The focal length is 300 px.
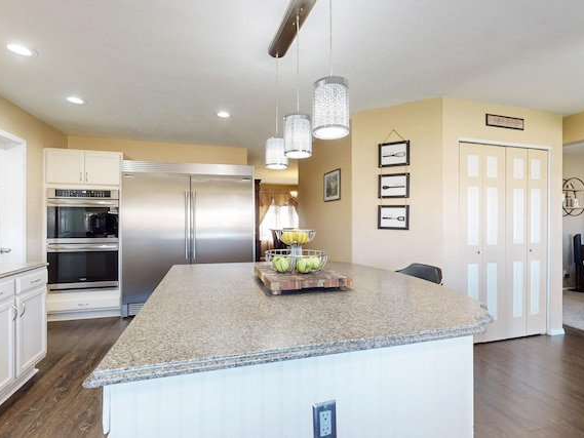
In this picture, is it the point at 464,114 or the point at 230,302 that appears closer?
the point at 230,302

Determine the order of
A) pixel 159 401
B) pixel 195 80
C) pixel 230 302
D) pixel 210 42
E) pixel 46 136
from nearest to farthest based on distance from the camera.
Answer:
pixel 159 401
pixel 230 302
pixel 210 42
pixel 195 80
pixel 46 136

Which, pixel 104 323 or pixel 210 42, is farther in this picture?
pixel 104 323

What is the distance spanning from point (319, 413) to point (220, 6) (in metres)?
1.92

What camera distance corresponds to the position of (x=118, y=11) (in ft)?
5.35

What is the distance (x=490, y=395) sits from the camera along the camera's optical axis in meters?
2.06

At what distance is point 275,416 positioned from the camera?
867 mm

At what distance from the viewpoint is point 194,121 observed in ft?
11.2

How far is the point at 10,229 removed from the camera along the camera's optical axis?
9.72 ft

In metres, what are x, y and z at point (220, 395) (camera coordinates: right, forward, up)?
(-0.20, 0.82, -0.48)

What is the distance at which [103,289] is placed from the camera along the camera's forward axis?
3.59 meters

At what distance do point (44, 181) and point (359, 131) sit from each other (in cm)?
356

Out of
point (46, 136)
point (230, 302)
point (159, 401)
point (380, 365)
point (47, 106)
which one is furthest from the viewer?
point (46, 136)

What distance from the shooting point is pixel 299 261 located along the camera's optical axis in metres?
1.51

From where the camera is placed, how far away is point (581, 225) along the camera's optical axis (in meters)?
5.18

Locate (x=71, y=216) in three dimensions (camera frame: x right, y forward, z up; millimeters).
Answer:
(-2564, 3472, 24)

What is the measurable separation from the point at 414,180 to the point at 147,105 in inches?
107

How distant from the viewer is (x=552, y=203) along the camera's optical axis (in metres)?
3.22

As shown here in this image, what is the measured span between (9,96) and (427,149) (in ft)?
12.7

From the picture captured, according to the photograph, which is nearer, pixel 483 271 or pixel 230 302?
pixel 230 302

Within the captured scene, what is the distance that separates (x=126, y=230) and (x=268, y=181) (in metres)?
4.99

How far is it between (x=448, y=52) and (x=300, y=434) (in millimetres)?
2362

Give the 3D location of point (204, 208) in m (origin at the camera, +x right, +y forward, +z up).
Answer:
(-1.09, 3.74, 0.13)
